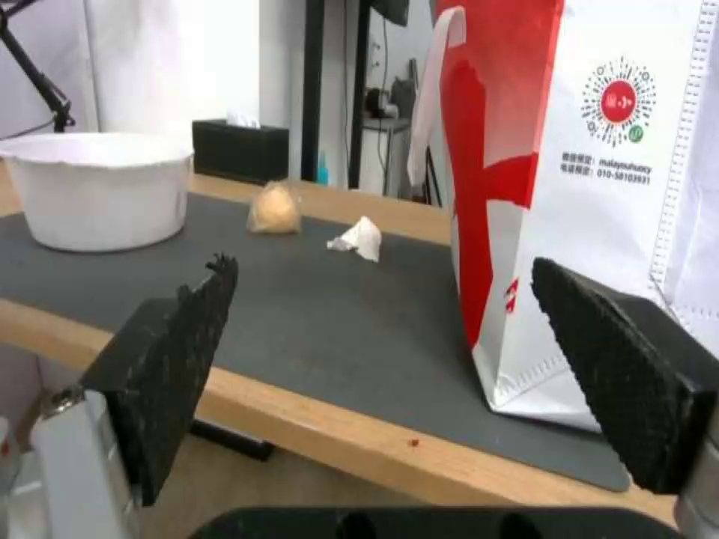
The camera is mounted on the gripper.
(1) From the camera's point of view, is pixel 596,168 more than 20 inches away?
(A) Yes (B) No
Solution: B
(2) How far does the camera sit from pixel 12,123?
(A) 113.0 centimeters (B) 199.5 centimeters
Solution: A
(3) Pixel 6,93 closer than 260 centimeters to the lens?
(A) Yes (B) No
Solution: A
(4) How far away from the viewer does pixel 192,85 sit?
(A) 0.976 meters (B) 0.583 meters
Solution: A
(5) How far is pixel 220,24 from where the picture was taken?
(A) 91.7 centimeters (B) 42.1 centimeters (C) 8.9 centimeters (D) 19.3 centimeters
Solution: A
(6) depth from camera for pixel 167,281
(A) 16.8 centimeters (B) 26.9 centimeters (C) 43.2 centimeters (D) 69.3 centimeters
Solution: C
